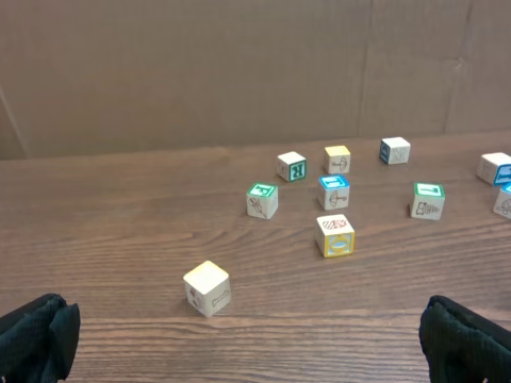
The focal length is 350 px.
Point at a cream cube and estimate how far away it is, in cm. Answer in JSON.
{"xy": [207, 280], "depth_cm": 29.7}
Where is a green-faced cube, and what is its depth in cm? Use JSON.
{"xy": [429, 192], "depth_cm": 38.5}
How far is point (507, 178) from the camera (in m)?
0.44
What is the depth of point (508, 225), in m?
0.38
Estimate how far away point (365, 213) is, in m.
0.42
